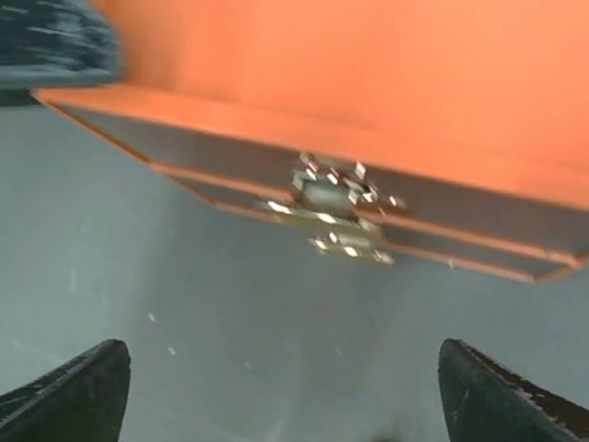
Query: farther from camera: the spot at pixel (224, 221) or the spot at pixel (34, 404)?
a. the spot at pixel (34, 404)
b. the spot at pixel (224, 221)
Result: b.
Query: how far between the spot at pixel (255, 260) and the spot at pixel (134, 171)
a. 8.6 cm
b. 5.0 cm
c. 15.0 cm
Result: a.
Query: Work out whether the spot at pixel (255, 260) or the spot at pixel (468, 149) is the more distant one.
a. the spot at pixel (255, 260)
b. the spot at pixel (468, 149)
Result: a.
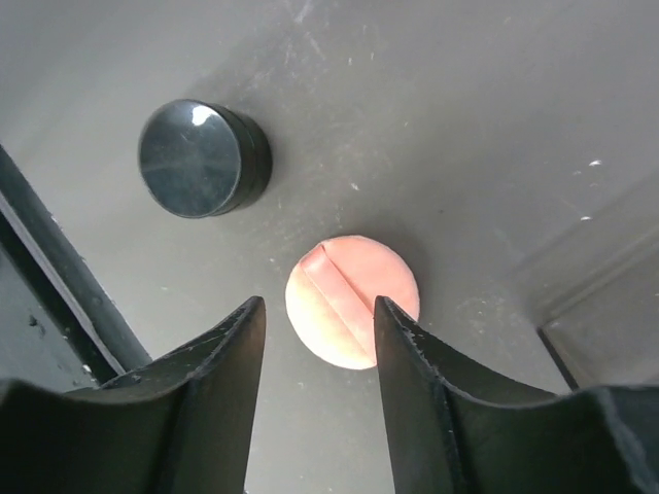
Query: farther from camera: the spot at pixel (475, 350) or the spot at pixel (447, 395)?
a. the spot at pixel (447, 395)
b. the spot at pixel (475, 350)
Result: b.
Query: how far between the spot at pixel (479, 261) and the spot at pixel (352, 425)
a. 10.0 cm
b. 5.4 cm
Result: a.
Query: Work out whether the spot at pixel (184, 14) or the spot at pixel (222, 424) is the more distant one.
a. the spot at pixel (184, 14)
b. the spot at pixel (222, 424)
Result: a.
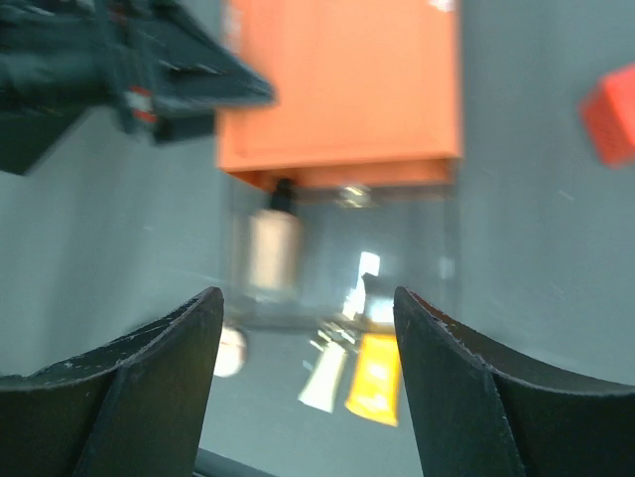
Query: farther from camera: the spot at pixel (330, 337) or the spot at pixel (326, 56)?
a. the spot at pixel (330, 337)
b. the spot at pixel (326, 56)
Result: a.
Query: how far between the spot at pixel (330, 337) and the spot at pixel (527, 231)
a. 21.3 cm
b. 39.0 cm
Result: a.
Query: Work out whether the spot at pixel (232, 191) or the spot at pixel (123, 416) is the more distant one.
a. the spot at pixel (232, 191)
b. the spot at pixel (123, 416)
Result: a.
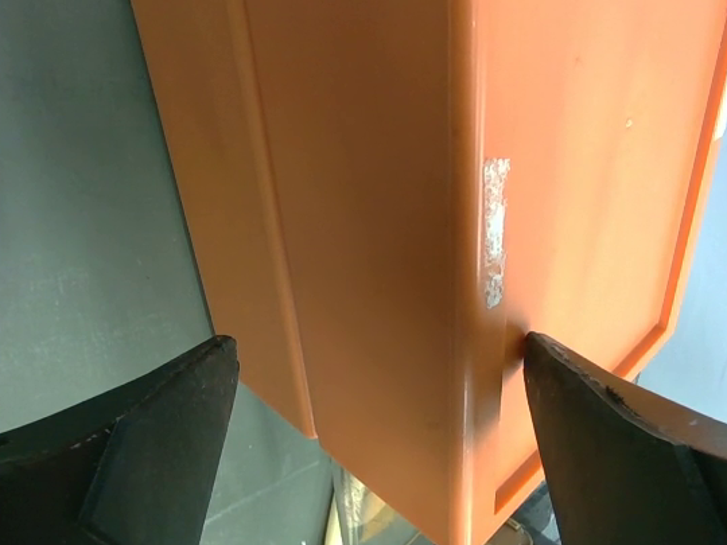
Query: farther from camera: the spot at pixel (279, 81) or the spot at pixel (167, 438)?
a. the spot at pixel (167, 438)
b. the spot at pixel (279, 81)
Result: b.
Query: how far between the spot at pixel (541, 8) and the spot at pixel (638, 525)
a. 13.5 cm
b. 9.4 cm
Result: b.
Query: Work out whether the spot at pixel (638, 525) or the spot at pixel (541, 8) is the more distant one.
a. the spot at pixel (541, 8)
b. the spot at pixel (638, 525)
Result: a.
